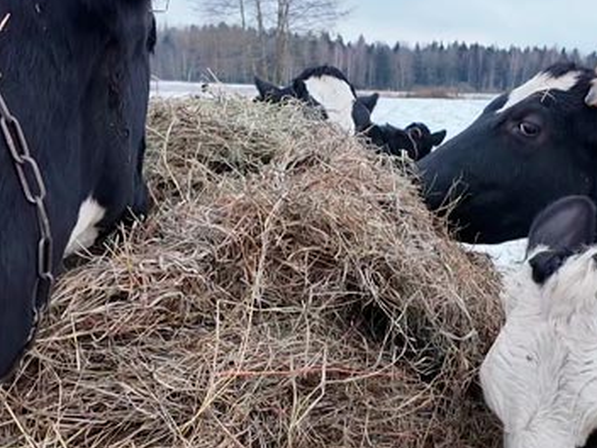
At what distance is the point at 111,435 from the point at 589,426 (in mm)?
1399

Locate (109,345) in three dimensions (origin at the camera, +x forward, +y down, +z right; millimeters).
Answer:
(2568, 376, -580)

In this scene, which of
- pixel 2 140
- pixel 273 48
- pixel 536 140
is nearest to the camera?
pixel 2 140

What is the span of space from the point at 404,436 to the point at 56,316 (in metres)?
1.18

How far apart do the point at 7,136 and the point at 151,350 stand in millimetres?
1349

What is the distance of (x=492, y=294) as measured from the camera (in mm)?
3542

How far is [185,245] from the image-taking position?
291cm

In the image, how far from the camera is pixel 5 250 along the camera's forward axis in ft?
4.48

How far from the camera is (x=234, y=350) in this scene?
260 centimetres

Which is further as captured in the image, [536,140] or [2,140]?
[536,140]

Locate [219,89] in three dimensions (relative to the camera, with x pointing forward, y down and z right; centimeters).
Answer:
(469, -75, -43)

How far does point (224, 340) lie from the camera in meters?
2.64

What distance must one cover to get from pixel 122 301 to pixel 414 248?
1.22 m

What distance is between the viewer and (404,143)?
6.71 metres

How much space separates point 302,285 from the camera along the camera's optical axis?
2.93 m

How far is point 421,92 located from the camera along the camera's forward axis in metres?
33.3

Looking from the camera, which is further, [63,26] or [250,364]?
[250,364]

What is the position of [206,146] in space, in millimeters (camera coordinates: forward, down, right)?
(3760, -343, -409)

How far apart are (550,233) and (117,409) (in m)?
1.70

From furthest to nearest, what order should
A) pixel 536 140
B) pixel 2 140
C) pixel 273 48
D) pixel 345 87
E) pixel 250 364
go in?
pixel 273 48 → pixel 345 87 → pixel 536 140 → pixel 250 364 → pixel 2 140

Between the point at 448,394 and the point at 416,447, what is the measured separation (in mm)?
285

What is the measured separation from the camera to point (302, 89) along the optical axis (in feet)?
29.0
